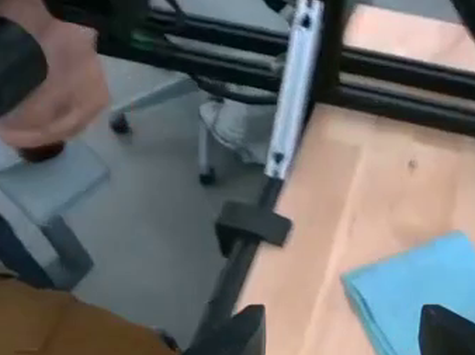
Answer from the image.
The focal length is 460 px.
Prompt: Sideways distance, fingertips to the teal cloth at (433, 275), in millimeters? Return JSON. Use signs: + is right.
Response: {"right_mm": 91}

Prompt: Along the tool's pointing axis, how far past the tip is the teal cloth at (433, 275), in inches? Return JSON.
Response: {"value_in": 10}

